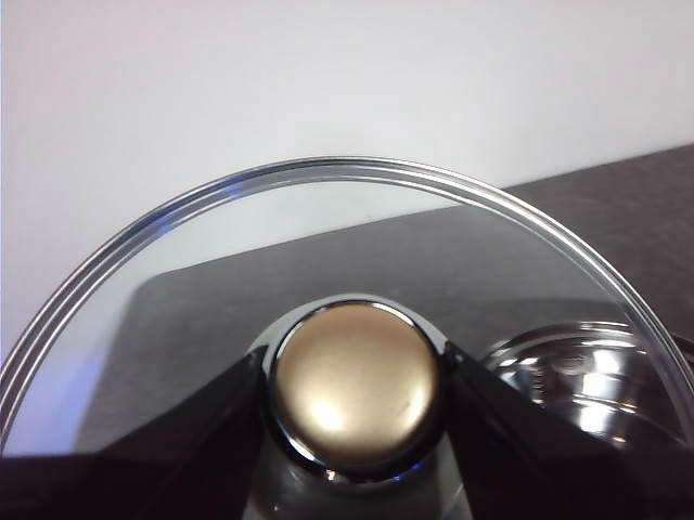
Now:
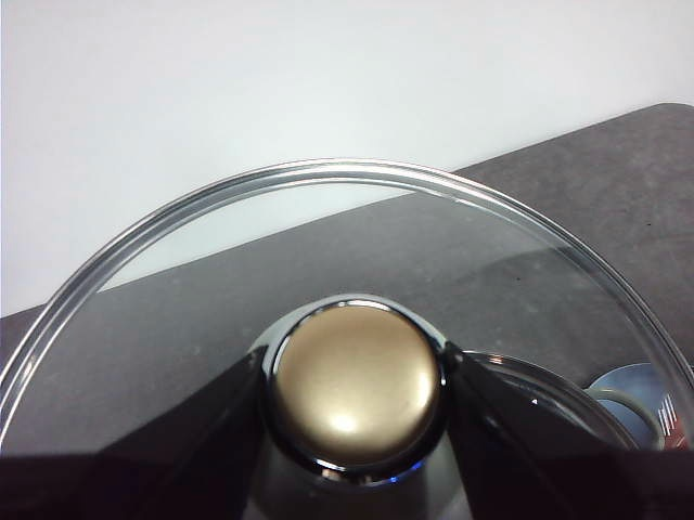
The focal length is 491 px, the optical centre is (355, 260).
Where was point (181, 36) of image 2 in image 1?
[374, 19]
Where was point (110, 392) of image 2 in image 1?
hidden
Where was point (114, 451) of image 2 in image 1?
on the gripper
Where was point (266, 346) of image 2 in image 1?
on the gripper
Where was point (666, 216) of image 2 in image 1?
out of view
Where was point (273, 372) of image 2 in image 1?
moved
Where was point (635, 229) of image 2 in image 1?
out of view
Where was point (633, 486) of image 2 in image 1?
on the gripper
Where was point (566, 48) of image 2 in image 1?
out of view
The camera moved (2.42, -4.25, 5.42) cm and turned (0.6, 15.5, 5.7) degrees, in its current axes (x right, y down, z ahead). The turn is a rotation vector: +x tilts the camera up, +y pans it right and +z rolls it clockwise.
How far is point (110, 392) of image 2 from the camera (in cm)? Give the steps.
In image 1: hidden, so can't triangulate
Depth: about 60.5 cm
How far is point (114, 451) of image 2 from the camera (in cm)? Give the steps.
In image 1: it moves with the camera, so can't triangulate
Depth: about 8.0 cm
